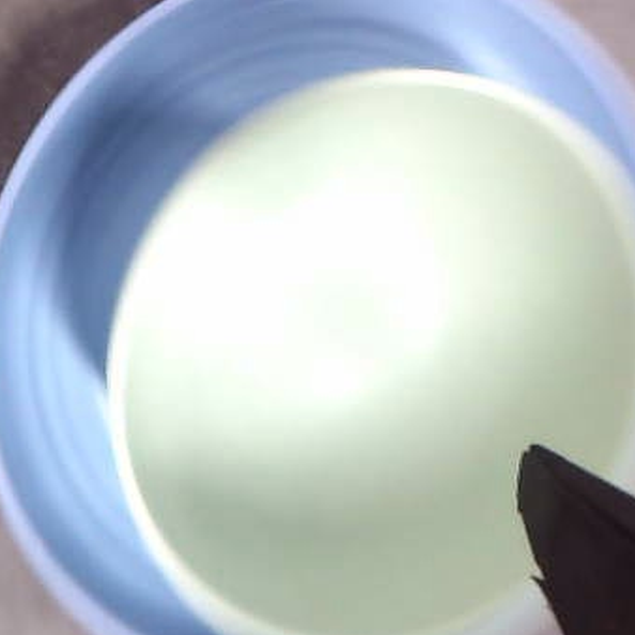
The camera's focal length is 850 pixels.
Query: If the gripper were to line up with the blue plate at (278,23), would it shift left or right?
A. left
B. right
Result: B
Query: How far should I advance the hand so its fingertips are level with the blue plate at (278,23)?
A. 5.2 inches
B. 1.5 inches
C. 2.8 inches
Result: A
